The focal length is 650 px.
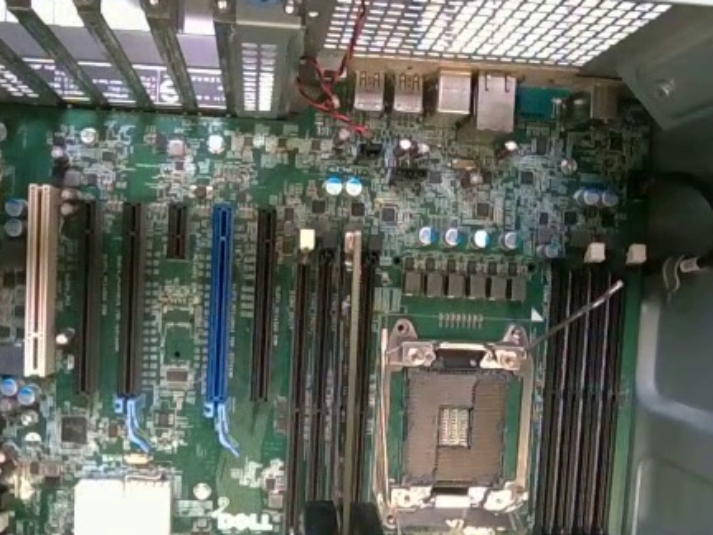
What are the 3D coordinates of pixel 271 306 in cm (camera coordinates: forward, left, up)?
(30.0, 4.0, -1.8)

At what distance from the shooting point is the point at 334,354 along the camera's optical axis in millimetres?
307

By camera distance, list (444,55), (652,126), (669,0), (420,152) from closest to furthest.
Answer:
(669,0), (444,55), (420,152), (652,126)

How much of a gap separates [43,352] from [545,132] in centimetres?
25.6

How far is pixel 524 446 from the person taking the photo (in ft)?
1.056

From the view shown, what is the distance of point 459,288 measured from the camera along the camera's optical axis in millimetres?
312

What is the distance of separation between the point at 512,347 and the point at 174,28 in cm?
20.9

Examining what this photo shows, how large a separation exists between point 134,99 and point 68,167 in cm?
4.6

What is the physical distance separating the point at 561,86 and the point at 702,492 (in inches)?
7.36

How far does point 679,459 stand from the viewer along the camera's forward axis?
29.7 cm

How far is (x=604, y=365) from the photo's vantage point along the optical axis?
0.328 meters

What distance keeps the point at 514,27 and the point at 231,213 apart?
0.141 meters

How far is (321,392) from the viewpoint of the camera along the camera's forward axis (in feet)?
1.001

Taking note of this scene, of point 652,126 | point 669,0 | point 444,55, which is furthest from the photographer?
point 652,126

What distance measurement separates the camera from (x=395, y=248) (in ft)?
1.033

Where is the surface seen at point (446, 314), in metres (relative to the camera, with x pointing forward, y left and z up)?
(0.318, -0.043, -0.023)

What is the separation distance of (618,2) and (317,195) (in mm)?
143

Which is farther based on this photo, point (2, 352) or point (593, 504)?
point (593, 504)

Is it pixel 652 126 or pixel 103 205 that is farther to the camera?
pixel 652 126

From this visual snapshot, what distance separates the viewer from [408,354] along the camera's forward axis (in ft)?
1.012

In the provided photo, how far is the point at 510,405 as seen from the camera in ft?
1.056

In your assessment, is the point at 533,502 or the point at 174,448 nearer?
the point at 174,448

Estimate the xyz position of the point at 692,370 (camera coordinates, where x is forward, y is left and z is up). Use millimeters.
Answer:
(298, -148, -46)
